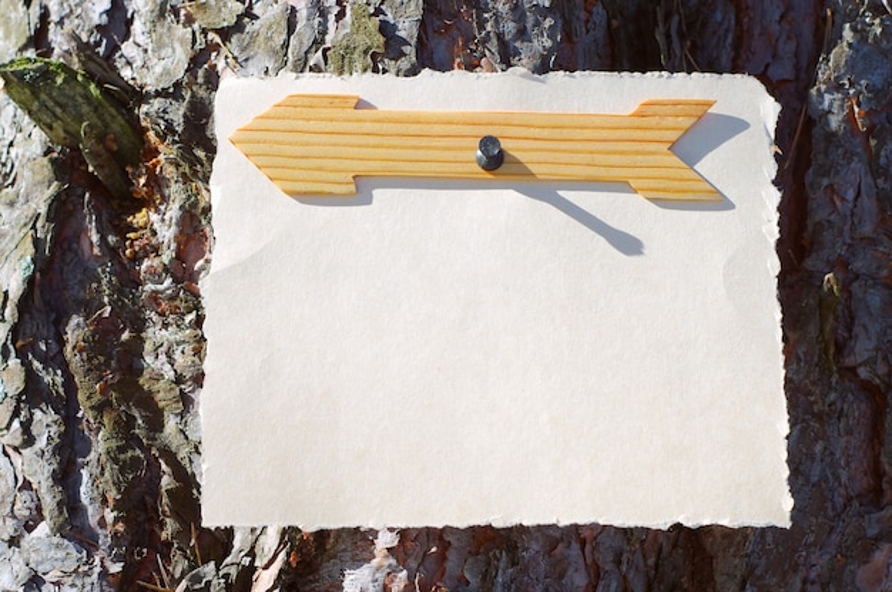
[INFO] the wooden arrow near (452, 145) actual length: 17.3cm
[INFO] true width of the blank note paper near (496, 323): 19.9cm
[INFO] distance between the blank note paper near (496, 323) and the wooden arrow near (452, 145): 6.5cm
